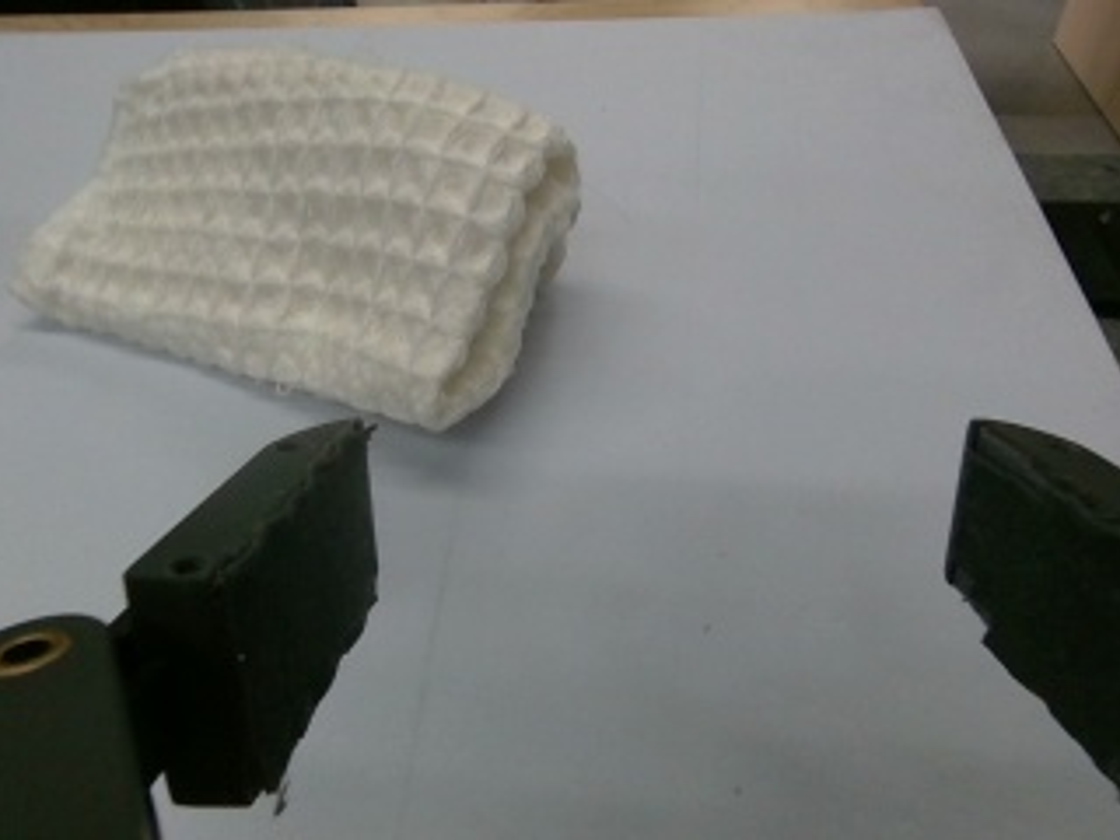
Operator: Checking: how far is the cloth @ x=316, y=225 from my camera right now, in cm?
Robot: 18.7 cm
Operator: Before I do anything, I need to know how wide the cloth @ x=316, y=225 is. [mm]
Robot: 83 mm
